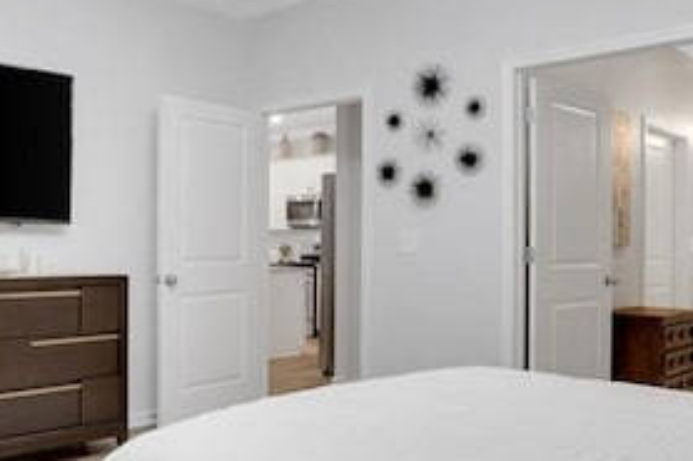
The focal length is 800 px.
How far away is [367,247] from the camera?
15.3 feet

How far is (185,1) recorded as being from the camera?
495cm

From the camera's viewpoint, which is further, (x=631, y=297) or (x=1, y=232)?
(x=631, y=297)

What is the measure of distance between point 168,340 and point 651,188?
3946 millimetres

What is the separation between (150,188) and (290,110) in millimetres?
1073

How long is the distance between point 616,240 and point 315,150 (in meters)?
4.55

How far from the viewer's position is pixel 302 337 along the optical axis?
847 centimetres

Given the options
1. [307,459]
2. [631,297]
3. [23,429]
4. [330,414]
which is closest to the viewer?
[307,459]

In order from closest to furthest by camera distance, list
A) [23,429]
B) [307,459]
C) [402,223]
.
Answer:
[307,459]
[23,429]
[402,223]

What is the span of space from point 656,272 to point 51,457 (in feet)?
15.5

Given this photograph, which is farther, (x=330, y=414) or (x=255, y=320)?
(x=255, y=320)

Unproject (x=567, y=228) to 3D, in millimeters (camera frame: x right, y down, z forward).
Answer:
(1139, -7, 4398)

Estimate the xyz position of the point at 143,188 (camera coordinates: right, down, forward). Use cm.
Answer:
(-123, -25, 472)

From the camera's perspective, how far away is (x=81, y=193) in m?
4.40

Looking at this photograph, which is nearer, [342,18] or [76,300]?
[76,300]

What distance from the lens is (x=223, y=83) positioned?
207 inches

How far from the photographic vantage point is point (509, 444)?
1639 millimetres

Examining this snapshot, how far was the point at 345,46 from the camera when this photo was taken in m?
4.83

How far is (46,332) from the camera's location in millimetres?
3765

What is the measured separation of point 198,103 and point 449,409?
128 inches

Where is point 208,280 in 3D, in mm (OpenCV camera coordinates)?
(-855, 306, 4804)

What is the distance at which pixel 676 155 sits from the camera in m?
6.83

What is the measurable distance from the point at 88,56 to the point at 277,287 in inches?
149
